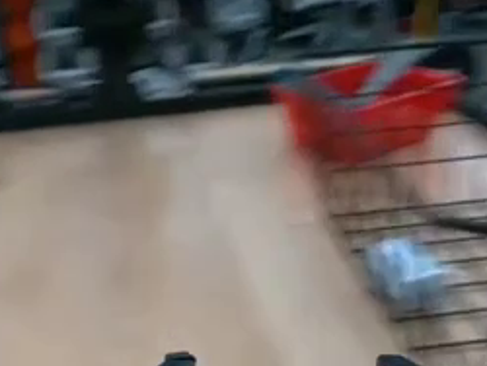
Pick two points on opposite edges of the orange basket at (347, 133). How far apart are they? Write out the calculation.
Physical size ≈ 17.4 cm
Edge pixels: (290, 130), (460, 88)
Size in pixels = √((460 − 290)² + (130 − 88)²) = 175 px
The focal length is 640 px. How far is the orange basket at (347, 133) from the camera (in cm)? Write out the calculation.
Depth = focal length × physical size / size in pixels = 640 × 17.4 / 175 = 63.6 cm
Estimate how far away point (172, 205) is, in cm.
54.0
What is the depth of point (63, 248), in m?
0.482
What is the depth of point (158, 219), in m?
0.519
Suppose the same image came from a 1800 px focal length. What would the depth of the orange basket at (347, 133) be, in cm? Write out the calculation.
Depth = focal length × physical size / size in pixels = 1800 × 17.4 / 175 = 179.0 cm
